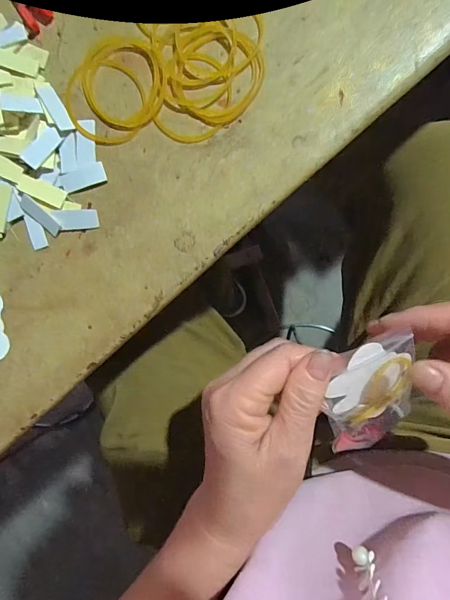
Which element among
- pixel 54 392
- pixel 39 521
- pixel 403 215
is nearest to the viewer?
pixel 54 392

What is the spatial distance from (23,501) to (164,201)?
1.201 m

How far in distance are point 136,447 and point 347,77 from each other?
32.3 centimetres

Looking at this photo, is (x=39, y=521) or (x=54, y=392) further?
(x=39, y=521)

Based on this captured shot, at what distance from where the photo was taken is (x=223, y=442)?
0.658 ft

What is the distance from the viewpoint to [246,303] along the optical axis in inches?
31.45

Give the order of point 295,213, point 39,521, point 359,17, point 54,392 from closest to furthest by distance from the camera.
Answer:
1. point 359,17
2. point 54,392
3. point 295,213
4. point 39,521

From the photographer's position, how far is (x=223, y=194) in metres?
0.211

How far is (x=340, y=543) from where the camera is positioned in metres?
0.241

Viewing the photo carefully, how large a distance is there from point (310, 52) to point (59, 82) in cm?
14.6

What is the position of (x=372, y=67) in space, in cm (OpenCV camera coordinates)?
(7.9, -12.4, 19.7)

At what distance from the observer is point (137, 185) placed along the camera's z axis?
21.8cm

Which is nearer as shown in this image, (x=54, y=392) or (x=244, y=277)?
(x=54, y=392)

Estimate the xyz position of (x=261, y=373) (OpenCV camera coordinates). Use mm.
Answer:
(20, 41, 204)

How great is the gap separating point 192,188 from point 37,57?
0.122 meters

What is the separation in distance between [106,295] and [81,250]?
0.103 feet

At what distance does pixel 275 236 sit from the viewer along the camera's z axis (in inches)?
37.21

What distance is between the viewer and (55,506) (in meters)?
1.095

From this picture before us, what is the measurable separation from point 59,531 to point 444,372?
129.1cm

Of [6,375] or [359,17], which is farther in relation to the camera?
[6,375]

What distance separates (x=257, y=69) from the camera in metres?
0.205

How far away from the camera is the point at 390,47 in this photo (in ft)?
0.641

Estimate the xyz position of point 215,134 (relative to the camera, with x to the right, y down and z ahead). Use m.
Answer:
(-0.006, -0.095, 0.211)
